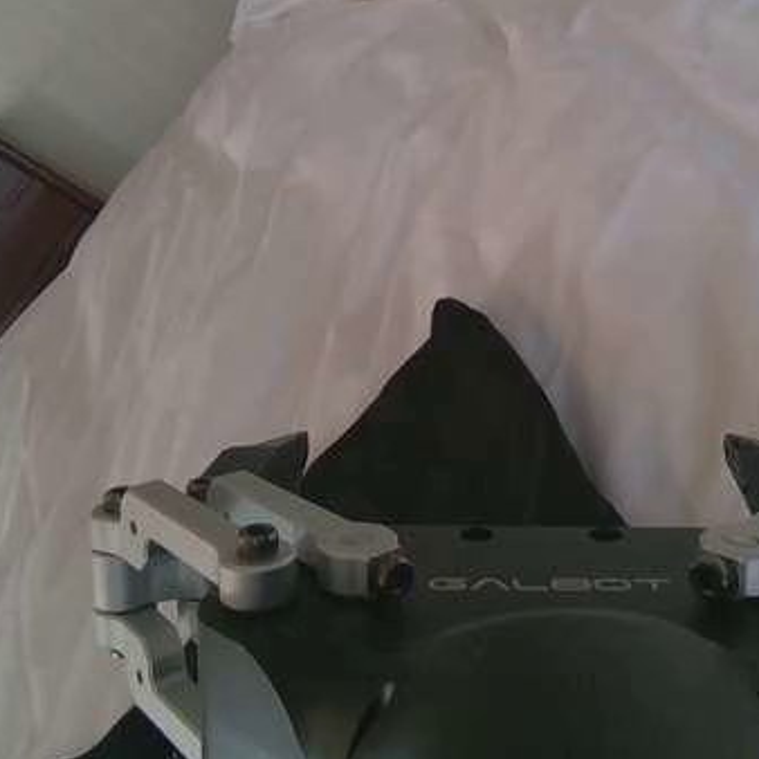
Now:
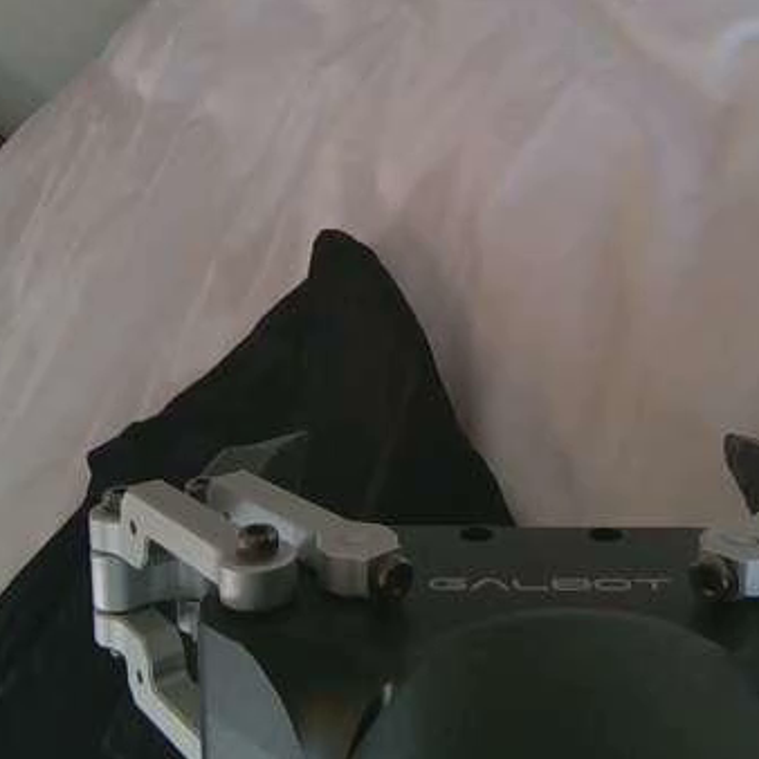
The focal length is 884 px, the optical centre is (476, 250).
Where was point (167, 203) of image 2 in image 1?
[277, 268]
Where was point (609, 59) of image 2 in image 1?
[686, 123]
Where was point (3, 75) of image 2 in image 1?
[85, 135]
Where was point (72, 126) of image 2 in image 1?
[169, 192]
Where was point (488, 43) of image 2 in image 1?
[569, 110]
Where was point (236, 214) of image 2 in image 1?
[347, 278]
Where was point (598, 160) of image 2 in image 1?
[686, 222]
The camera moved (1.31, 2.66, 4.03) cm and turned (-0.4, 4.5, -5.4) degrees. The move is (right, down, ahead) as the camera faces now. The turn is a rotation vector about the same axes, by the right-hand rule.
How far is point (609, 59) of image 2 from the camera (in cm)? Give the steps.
Match in image 1: (686, 123)
Lens distortion: small
Corrected for the turn = (686, 123) rotated by (0.4, -4.5, 5.4) degrees = (625, 136)
Disparity in y = 136 - 59 = 77 px
Pixels from centre = 136 - 250 = -114 px
Depth = (focal length × move down - pixels from centre × move ahead) / disparity = (884 × 2.66 - (-114) × 4.03) / 77 = (2351.44 - (-459.42)) / 77 = 2810.86 / 77 = 36.5 cm
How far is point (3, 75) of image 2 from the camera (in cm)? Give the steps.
Match in image 1: (85, 135)
Lens distortion: small
Corrected for the turn = (85, 135) rotated by (0.4, -4.5, 5.4) degrees = (12, 83)
Disparity in x = 12 - 3 = 9 px, too small to triangulate
Depth ≈ 312.9 cm
